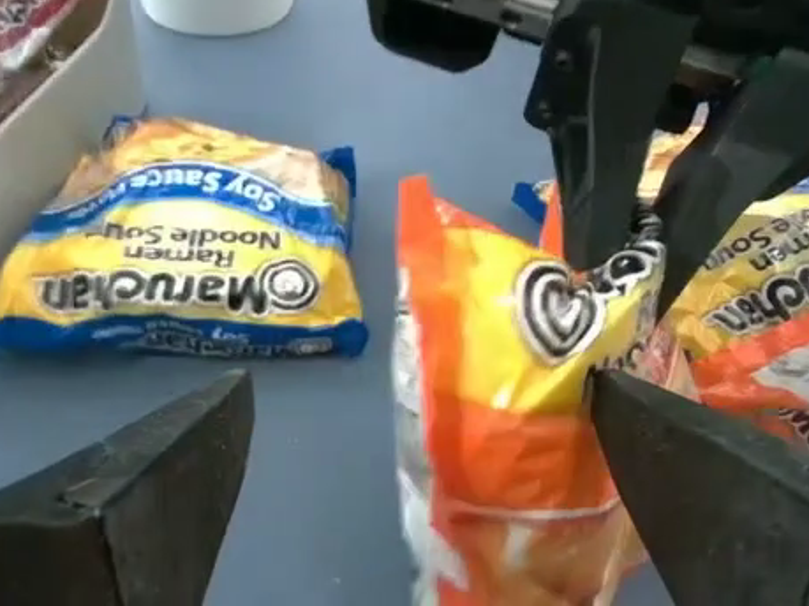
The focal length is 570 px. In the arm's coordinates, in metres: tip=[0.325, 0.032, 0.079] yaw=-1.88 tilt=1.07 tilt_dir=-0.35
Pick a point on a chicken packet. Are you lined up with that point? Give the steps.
Chicken packet: pixel (517, 525)
Going straight down, the gripper lands at: (427, 393)
Error right in the image ≈ 0.019 m
Error up in the image ≈ -0.019 m
Image right, in the arm's axes = (cos(yaw), sin(yaw)) = (cos(-1.88), sin(-1.88)) = (-0.304, -0.953)
Image up, in the arm's axes = (-sin(yaw), cos(yaw)) = (0.953, -0.304)
Move = error right · image right + error up · image up = 0.019 · (-0.304, -0.953) + (-0.019) · (0.953, -0.304) = (-0.024, -0.012) m
Goal = tip + move = (0.325, 0.032) + (-0.024, -0.012) = (0.301, 0.020) m
Length of the move = √((-0.024)² + (-0.012)²) = 0.027 m
Lined up (within 0.02 m)? 0.027 ≥ 0.02, so no
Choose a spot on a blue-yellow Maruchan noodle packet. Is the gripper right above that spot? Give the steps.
Blue-yellow Maruchan noodle packet: pixel (180, 254)
Going straight down, the gripper lands at: (427, 393)
Error right in the image ≈ -0.076 m
Error up in the image ≈ 0.087 m
Image right, in the arm's axes = (cos(yaw), sin(yaw)) = (cos(-1.88), sin(-1.88)) = (-0.304, -0.953)
Image up, in the arm's axes = (-sin(yaw), cos(yaw)) = (0.953, -0.304)
Move = error right · image right + error up · image up = -0.076 · (-0.304, -0.953) + 0.087 · (0.953, -0.304) = (0.106, 0.046) m
Goal = tip + move = (0.325, 0.032) + (0.106, 0.046) = (0.431, 0.078) m
Length of the move = √(0.106² + 0.046²) = 0.116 m
Lined up (within 0.02 m)? 0.116 ≥ 0.02, so no
